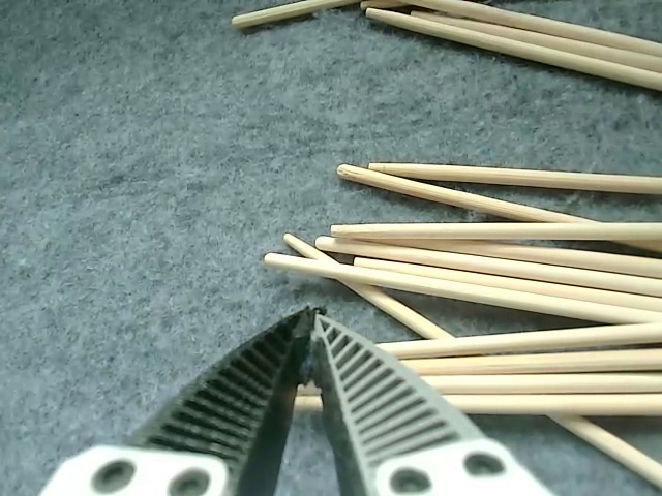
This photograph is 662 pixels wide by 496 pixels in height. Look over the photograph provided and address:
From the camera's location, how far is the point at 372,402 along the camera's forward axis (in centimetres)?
9.4

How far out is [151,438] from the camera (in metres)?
0.083

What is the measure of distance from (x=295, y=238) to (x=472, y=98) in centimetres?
8.9

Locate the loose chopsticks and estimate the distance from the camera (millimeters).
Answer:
(498, 269), 156 millimeters

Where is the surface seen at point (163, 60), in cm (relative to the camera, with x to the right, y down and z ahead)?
(-8.5, -9.5, 23.9)

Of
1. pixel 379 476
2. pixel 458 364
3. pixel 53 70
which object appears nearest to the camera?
pixel 379 476

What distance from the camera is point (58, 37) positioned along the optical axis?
10.60 inches

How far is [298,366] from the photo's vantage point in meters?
0.121

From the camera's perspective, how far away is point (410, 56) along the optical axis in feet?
0.656

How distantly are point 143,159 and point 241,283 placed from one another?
0.278 ft

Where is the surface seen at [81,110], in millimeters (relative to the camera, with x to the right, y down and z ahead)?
(-130, -71, 243)

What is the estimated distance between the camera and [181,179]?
0.211 metres

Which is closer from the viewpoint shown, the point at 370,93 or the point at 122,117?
the point at 370,93

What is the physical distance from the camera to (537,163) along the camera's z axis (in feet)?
0.556

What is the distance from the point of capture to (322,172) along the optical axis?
0.631 feet

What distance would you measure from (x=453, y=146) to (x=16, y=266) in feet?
0.671

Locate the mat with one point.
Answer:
[133, 155]

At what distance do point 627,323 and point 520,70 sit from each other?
10.3 cm

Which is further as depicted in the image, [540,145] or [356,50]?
[356,50]
